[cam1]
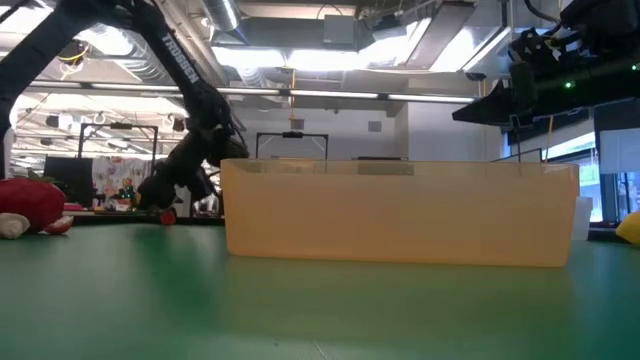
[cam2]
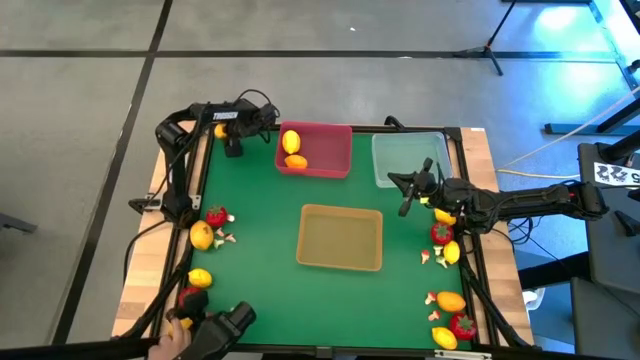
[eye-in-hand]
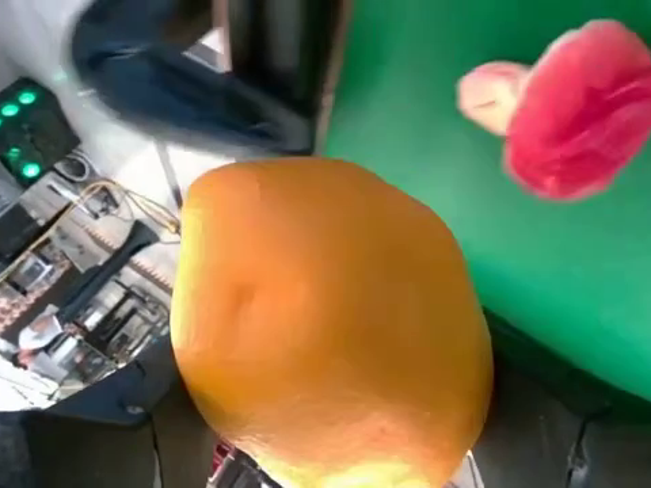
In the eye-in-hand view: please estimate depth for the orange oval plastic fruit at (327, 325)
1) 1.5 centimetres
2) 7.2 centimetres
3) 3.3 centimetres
2
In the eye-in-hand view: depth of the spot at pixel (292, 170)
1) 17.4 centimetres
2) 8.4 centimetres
2
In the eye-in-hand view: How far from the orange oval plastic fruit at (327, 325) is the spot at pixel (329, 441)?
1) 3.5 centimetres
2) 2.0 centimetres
2
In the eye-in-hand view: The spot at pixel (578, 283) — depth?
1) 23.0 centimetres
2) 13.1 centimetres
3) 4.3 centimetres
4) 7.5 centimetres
2
